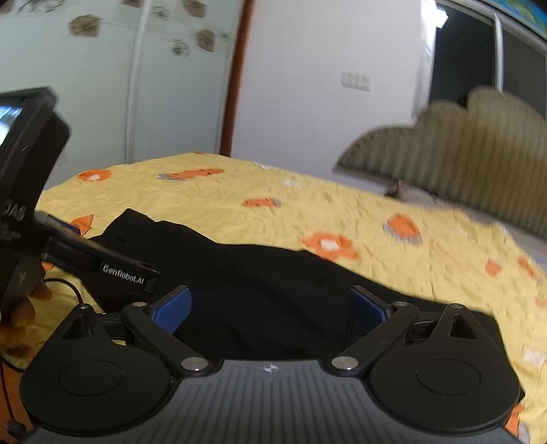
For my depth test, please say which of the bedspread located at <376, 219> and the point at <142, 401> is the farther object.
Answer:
bedspread located at <376, 219>
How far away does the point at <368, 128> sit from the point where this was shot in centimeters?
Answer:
135.8
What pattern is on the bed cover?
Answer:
It has a pattern of orange flowers on a yellow background.
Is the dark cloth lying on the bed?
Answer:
Yes, the dark cloth is lying on the bed.
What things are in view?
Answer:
A bed with a cover and headboard, a dark garment, a black gripper, another black device, a hand and a wall switch are in view.
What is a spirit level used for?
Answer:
A spirit level is used to check whether a surface is level or upright.
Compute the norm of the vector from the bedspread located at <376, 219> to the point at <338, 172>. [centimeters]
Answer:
97.3
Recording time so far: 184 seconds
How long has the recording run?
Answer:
184 seconds
